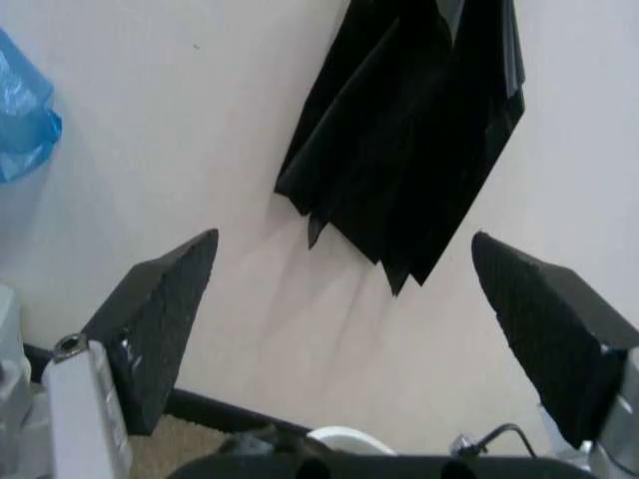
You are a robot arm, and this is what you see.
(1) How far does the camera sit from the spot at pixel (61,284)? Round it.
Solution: 55cm
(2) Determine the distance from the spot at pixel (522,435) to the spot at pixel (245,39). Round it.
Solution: 94cm
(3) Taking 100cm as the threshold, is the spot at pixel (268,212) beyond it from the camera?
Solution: no
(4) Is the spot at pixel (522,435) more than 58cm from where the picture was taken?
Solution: yes
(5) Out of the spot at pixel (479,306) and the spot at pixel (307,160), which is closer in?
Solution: the spot at pixel (307,160)
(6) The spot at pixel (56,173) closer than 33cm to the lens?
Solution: no
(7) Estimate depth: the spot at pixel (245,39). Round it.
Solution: 46cm
